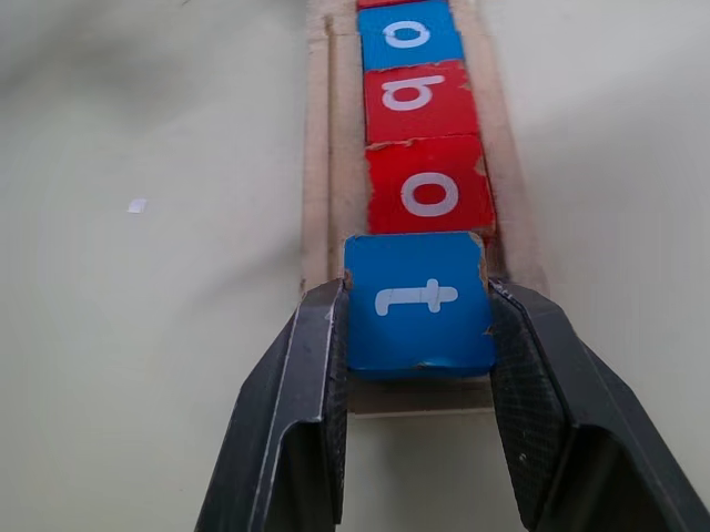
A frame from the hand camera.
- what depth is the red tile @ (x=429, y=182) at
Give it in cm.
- 11.3 centimetres
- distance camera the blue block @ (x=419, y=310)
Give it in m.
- 0.089 metres
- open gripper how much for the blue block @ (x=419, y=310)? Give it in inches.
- 1.1 inches
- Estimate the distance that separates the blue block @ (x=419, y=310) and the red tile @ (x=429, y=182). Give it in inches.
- 1.5 inches
